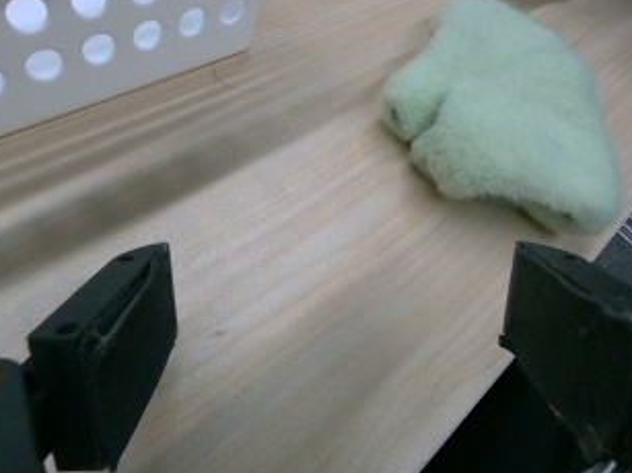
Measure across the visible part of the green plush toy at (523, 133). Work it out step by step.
Actual size ≈ 8.7 cm
Edge pixels: (422, 51), (619, 211)
Size in the image = √((619 − 422)² + (211 − 51)²) = 254 px
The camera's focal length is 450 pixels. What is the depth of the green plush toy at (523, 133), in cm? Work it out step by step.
Distance from the camera = focal length × actual size ÷ size in the image = 450 × 8.7 ÷ 254 = 15.4 cm
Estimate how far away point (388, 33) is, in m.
0.196
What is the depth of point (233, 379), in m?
0.111
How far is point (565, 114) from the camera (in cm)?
15.3
